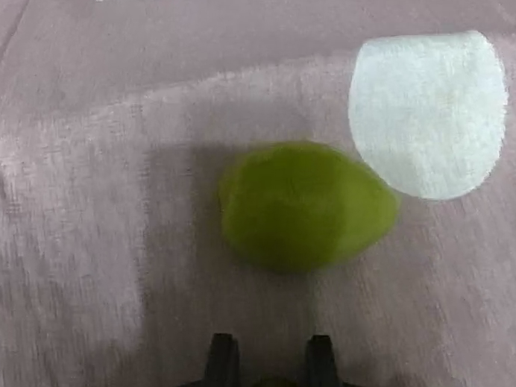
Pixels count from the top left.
Which direction, right or left, would a robot push the larger light green fruit at (306,206) to get it to the pink spotted cloth at (52,167)?
Answer:
left
Is the larger light green fruit at (306,206) more than 3 inches wide from edge to edge?
Answer:
no
